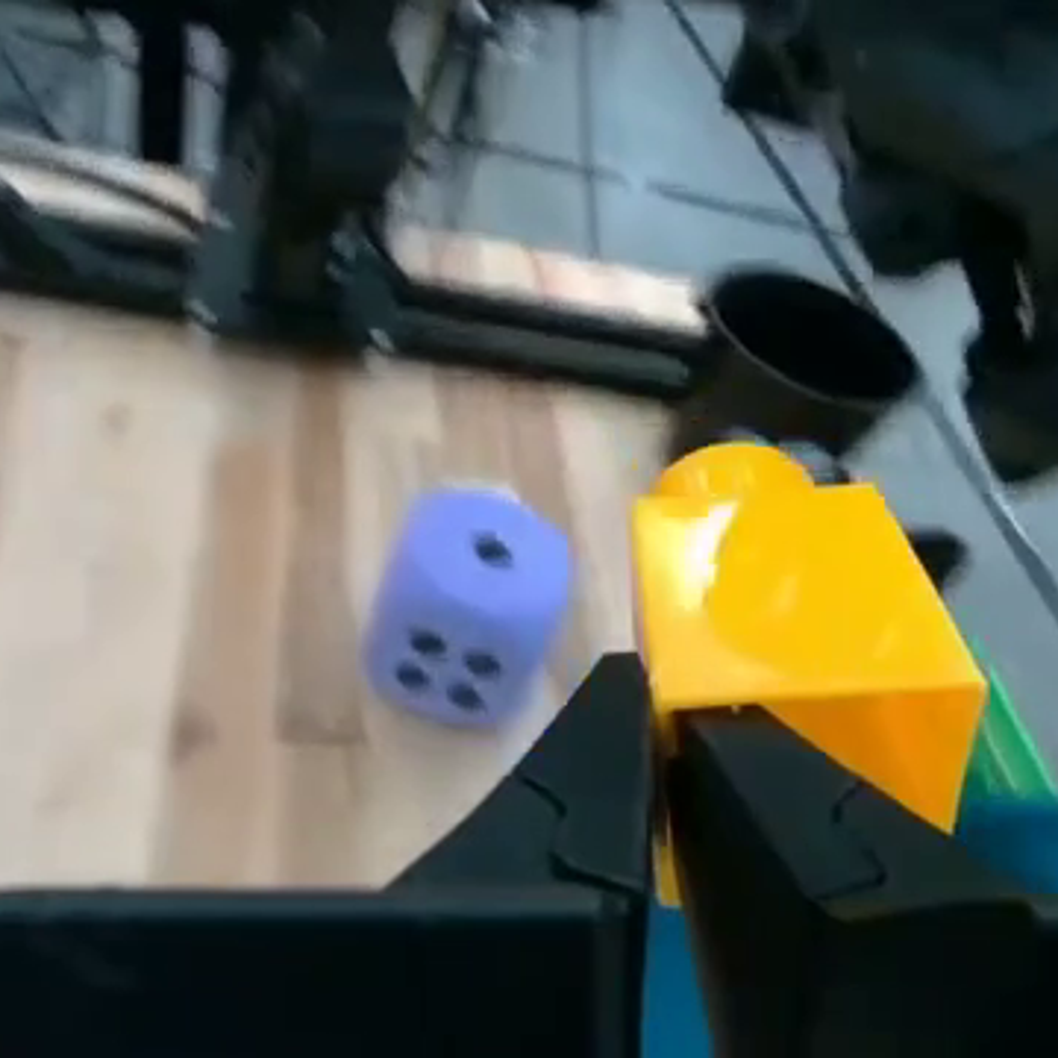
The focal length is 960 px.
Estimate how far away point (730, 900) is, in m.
0.07
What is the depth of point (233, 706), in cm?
41.8
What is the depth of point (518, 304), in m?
0.68
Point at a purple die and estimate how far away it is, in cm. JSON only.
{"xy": [471, 601], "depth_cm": 39.6}
